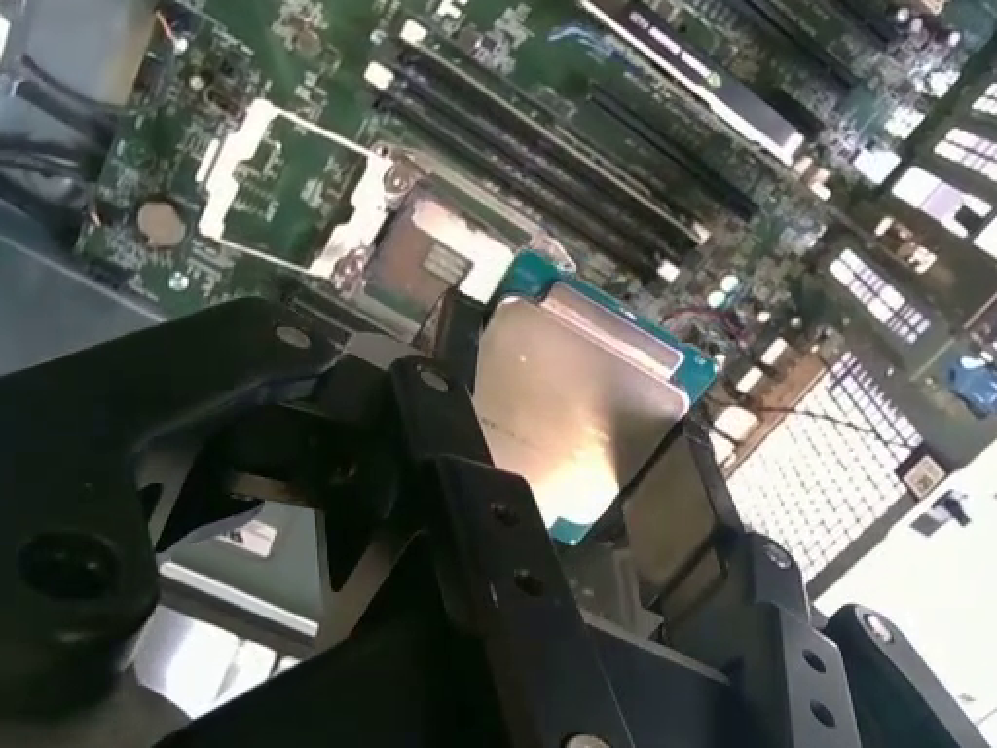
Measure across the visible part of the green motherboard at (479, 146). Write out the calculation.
Real span ≈ 33.5 cm
Edges: (113, 146), (896, 146)
Span in pixels = 896 − 113 = 783 px
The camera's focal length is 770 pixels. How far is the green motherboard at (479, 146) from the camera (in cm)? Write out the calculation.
Distance from the camera = focal length × real span ÷ span in pixels = 770 × 33.5 ÷ 783 = 32.9 cm
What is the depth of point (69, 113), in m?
0.330
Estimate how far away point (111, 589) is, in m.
0.062
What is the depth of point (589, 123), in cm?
32.2
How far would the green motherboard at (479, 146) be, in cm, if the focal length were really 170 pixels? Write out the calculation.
Distance from the camera = focal length × real span ÷ span in pixels = 170 × 33.5 ÷ 783 = 7.3 cm
